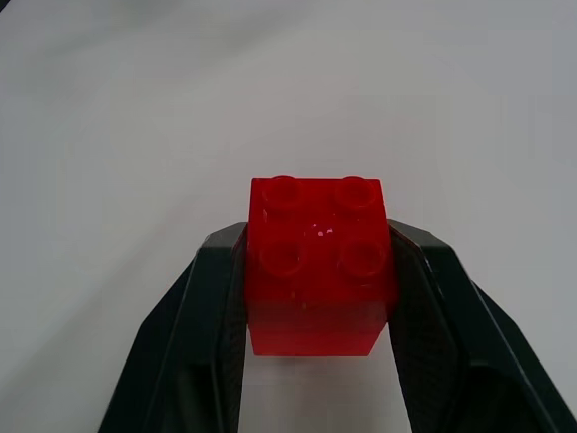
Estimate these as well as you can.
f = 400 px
**Question:** distance from camera to the point at x=298, y=205?
1: 5.3 cm 2: 8.6 cm
**Answer:** 2

**Question:** camera to the point at x=495, y=319 distance pls
1: 6.1 cm 2: 1.9 cm 3: 3.4 cm 4: 11.0 cm
**Answer:** 1

**Question:** how about the point at x=209, y=301, is it farther than 3 cm from the camera
1: No 2: Yes
**Answer:** 2

